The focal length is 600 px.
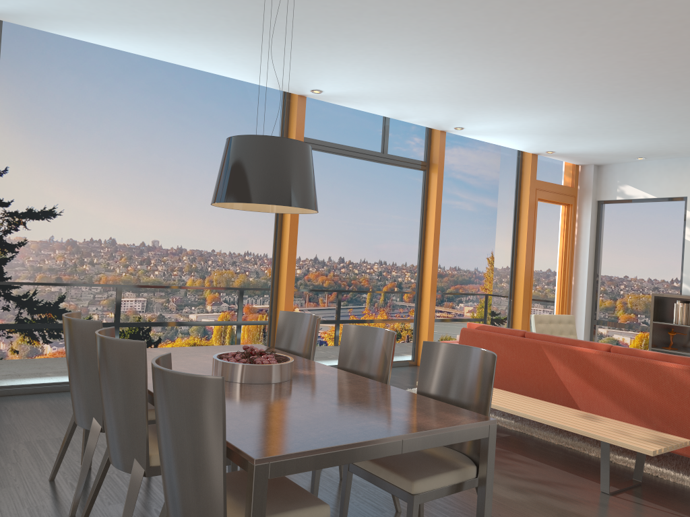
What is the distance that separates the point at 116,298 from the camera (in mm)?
5706

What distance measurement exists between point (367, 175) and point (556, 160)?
12.6 ft

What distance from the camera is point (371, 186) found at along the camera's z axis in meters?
7.51

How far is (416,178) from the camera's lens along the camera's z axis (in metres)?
7.96

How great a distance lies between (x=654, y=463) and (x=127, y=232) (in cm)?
487

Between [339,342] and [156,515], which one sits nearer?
[156,515]

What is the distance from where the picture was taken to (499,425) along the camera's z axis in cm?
519

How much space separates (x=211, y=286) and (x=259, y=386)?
351cm

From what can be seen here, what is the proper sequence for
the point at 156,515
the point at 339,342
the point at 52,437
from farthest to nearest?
1. the point at 339,342
2. the point at 52,437
3. the point at 156,515

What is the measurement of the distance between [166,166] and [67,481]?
336 centimetres

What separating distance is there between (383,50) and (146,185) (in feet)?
8.58

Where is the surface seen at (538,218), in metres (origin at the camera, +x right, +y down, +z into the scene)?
(3.03, -0.55, 9.38)

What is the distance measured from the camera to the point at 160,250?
234 inches

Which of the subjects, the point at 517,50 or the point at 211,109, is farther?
the point at 211,109

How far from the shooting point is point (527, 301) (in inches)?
359

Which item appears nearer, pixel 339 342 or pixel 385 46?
pixel 385 46

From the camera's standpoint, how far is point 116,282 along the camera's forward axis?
570cm

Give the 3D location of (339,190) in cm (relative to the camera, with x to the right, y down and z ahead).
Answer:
(-6, -76, 722)

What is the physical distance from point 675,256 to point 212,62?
279 inches

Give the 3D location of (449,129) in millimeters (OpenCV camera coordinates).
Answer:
(1365, -1624, 7835)

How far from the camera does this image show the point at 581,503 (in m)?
3.55

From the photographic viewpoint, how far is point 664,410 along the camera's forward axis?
4.06 meters

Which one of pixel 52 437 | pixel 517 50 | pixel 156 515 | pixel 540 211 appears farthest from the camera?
pixel 540 211
